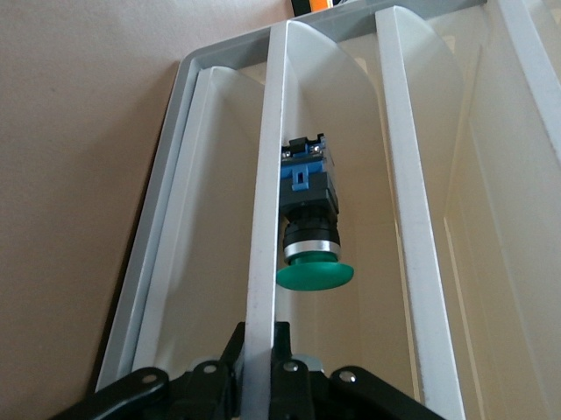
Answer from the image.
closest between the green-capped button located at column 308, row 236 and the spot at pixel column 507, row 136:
the green-capped button located at column 308, row 236
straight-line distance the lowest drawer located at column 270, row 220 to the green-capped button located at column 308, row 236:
2.0 centimetres
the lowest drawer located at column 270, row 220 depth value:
15.7 centimetres
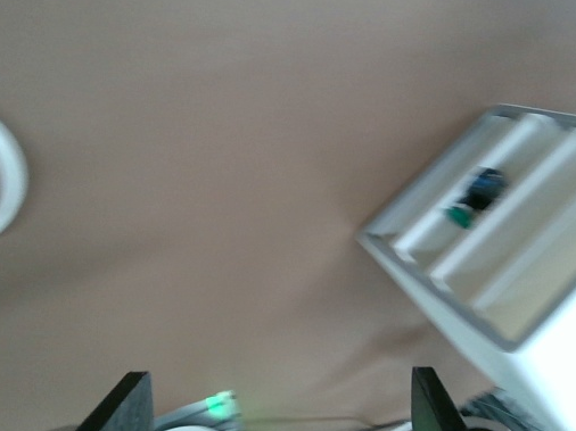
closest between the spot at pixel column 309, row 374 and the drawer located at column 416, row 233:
the drawer located at column 416, row 233
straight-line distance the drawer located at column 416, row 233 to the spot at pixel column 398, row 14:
26.7 centimetres
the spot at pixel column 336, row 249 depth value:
61.6 centimetres
